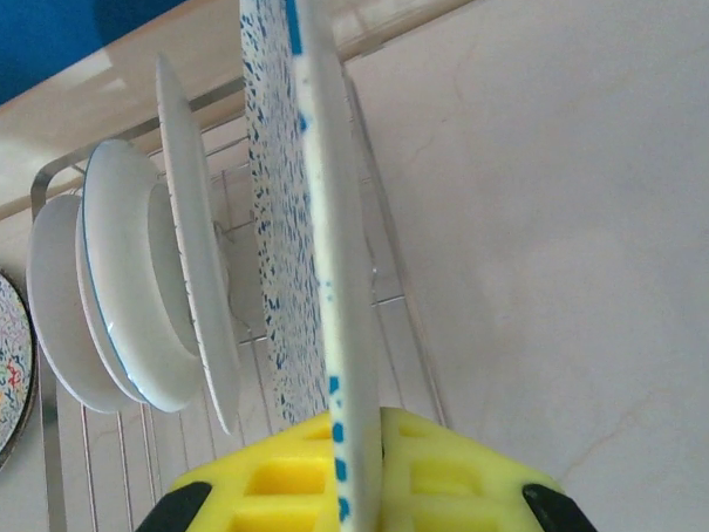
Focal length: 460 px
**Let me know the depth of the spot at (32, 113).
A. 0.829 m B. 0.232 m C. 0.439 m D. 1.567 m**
C

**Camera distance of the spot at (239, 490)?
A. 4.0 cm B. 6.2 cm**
B

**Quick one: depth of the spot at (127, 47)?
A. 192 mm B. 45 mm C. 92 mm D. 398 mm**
D

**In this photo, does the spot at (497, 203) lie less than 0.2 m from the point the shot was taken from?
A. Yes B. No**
B

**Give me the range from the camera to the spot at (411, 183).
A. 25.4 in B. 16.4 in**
B

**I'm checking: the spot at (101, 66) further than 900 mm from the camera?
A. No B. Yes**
A

